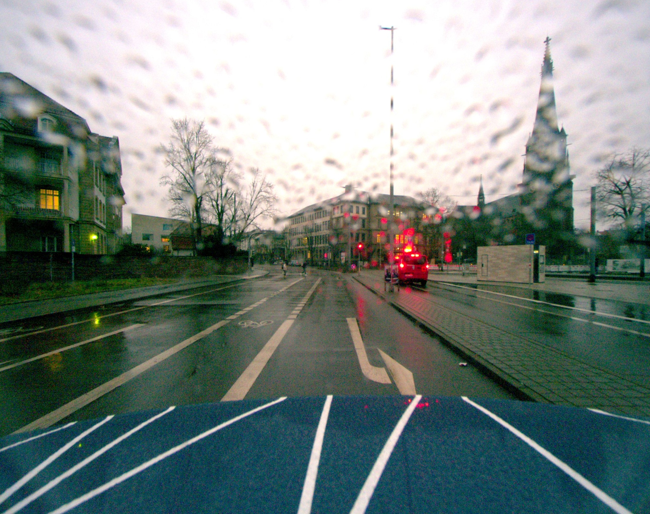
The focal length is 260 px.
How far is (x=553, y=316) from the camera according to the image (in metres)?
7.88

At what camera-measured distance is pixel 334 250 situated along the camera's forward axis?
7268 centimetres

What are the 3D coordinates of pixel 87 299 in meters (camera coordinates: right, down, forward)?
(-10.72, 1.93, 12.08)

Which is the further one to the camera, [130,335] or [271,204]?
[271,204]

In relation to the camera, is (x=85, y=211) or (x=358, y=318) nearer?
(x=358, y=318)

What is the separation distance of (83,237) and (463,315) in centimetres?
4055

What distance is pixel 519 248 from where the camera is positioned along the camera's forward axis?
18.6 m

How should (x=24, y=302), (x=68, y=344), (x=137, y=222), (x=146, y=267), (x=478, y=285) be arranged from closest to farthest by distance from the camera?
(x=68, y=344), (x=24, y=302), (x=478, y=285), (x=146, y=267), (x=137, y=222)

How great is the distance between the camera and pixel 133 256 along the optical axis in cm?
2494

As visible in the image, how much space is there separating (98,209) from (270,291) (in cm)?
3420

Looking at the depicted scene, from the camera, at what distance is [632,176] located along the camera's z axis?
4142 centimetres

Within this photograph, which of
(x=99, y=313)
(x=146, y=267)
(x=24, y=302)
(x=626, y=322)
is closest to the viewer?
(x=626, y=322)

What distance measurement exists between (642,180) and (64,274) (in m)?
79.9

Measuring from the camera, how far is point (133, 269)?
25.0 m

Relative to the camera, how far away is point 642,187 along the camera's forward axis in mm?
44552

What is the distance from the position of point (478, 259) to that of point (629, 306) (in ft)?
37.4

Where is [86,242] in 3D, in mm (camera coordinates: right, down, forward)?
(-28116, -1625, 31821)

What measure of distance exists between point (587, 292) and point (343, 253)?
2224 inches

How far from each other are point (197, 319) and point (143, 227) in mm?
85494

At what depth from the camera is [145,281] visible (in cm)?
1935

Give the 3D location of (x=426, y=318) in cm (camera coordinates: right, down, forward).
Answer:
(272, 164, 687)

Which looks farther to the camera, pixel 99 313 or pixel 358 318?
pixel 99 313

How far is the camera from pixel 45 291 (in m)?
13.5
